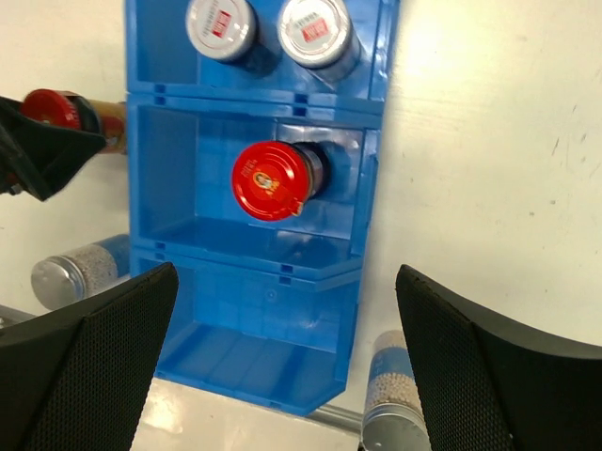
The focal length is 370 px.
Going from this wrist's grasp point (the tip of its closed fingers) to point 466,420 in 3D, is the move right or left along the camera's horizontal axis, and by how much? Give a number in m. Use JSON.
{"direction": "right", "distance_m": 0.045}

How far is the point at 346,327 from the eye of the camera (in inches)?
16.04

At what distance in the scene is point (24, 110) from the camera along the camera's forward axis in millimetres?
350

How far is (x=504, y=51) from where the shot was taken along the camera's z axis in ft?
1.173

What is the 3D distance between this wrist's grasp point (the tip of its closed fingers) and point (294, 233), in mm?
300

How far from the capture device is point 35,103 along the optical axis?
0.346 m

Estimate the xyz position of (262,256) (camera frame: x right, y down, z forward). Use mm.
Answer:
(-37, 25, 360)

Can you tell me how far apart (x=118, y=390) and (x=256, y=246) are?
0.287m

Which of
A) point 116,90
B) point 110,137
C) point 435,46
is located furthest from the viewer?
point 116,90

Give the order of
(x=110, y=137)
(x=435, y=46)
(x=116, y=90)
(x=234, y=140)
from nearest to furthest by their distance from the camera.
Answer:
(x=435, y=46)
(x=110, y=137)
(x=234, y=140)
(x=116, y=90)

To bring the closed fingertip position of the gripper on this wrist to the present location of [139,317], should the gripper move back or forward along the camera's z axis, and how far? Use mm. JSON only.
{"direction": "back", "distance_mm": 33}

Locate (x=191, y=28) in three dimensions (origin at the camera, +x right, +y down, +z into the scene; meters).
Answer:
(-0.099, -0.183, 0.329)

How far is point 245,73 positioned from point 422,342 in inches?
15.26

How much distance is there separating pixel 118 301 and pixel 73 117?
1.049 ft

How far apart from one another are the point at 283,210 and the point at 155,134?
17.5 cm

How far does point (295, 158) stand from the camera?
11.49 inches

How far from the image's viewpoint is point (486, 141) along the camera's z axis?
0.379m

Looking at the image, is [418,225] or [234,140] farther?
[234,140]

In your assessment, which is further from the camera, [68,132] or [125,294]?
[68,132]

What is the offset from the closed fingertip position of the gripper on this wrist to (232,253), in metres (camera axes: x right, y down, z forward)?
(-0.060, 0.005, 0.211)

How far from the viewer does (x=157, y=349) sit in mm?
132

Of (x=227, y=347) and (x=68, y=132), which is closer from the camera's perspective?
(x=68, y=132)

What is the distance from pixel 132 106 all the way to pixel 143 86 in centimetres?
2.2

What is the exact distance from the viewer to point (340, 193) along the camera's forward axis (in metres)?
0.426

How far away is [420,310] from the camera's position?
0.119 meters

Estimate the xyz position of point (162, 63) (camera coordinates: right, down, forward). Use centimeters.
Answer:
(-14.1, -17.0, 36.9)

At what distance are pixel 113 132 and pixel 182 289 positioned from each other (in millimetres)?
210
